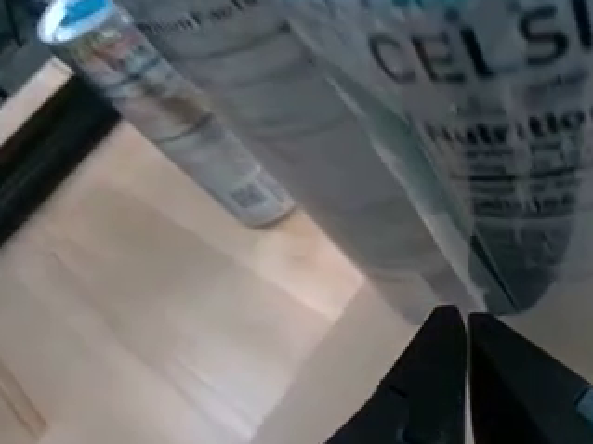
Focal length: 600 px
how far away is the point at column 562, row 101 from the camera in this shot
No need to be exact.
Approximately 61 millimetres.

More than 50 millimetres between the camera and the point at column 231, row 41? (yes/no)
Yes.

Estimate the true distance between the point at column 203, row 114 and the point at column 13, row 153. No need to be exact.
Approximately 284 millimetres.

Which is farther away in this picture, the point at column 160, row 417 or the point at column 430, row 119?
The point at column 160, row 417.

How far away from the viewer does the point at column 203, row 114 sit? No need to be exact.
Approximately 283 millimetres.

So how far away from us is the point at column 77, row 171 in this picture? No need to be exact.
Approximately 479 millimetres.

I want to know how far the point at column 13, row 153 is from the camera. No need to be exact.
Approximately 510 millimetres.

